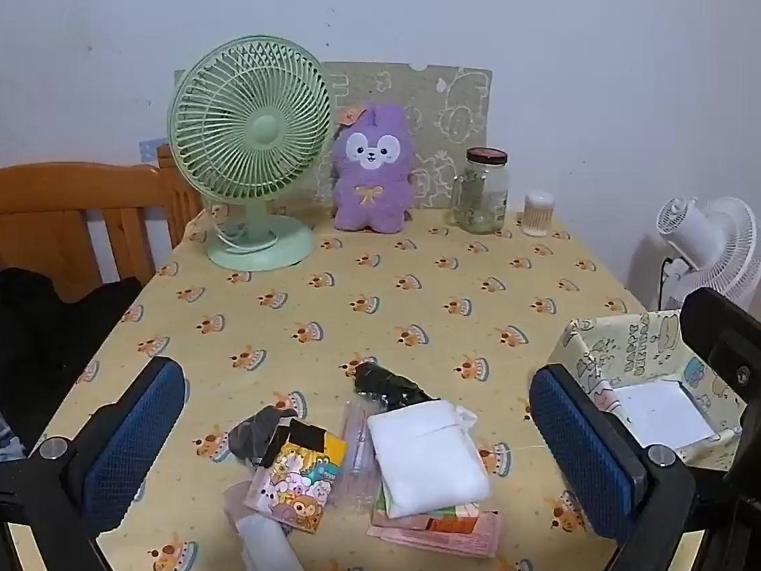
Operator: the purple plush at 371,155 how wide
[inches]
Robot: Roughly 5.0 in.
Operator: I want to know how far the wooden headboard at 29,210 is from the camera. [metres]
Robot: I'd estimate 0.768 m.
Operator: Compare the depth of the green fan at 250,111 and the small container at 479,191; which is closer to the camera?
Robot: The nearer one is the green fan.
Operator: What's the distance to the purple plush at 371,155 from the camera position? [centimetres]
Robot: That's 68.1 cm.
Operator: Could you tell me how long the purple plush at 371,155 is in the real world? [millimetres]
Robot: Roughly 222 mm at its longest.
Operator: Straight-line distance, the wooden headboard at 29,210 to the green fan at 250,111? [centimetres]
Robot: Roughly 72.5 cm.
